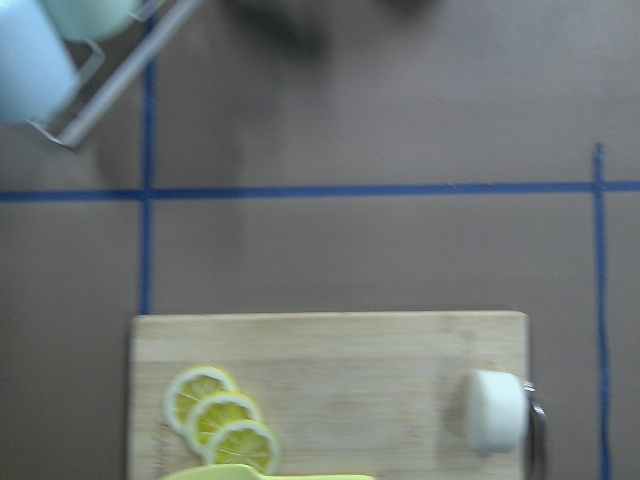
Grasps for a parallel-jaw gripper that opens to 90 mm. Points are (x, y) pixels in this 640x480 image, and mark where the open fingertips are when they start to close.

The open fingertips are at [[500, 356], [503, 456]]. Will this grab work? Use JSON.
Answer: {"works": true}

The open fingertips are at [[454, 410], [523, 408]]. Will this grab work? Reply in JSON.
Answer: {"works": true}

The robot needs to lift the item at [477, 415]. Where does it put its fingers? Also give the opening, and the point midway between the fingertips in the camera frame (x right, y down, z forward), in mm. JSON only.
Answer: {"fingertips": [[487, 356], [491, 458]], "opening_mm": 84, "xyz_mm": [140, 136, 383]}

